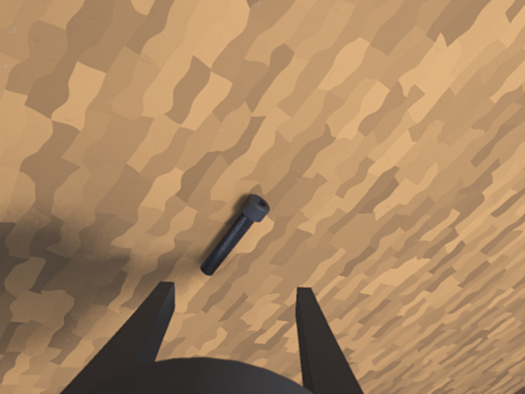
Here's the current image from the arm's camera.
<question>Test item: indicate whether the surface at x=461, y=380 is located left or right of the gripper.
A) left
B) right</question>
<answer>B)</answer>
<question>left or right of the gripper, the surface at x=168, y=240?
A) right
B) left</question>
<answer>B)</answer>
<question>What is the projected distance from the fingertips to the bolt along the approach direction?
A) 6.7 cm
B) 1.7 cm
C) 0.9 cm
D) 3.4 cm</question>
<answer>D)</answer>
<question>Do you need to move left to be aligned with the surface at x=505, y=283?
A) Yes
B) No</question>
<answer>B)</answer>
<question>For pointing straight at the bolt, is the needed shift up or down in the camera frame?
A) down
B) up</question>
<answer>B)</answer>
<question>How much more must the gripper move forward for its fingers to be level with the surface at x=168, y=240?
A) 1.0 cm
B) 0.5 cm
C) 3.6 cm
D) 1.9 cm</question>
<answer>C)</answer>
